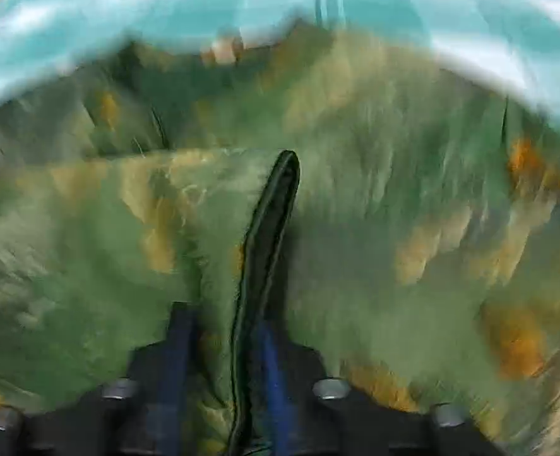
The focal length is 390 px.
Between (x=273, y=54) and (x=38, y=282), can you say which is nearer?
(x=38, y=282)

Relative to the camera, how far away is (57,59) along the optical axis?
335mm

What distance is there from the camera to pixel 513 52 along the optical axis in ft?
0.900

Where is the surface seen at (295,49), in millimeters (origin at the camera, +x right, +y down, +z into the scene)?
(13, -116, 236)

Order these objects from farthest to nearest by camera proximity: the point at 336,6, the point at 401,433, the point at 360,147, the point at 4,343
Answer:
1. the point at 336,6
2. the point at 360,147
3. the point at 4,343
4. the point at 401,433

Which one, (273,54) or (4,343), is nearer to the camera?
(4,343)

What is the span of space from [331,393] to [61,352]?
120 millimetres

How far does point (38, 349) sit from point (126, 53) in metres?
0.222

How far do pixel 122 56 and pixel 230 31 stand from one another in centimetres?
10.6

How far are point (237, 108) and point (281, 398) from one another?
18.3 cm

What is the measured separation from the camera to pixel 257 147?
208 mm

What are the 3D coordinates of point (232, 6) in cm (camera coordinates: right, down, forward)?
(-4.1, -21.8, 33.6)

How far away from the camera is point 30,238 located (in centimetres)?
16.7

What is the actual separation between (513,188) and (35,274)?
0.767 ft

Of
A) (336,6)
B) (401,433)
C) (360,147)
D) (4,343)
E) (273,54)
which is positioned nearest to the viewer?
(401,433)

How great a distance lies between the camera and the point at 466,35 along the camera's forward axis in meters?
0.287

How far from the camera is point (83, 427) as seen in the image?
2.39 inches

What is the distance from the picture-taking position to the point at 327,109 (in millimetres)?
210

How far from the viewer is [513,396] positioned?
0.108 m

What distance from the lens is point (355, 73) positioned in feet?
0.713

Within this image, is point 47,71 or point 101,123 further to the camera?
point 47,71

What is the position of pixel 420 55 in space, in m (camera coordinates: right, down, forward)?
(0.092, -0.106, 0.215)

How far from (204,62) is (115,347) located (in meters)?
0.209
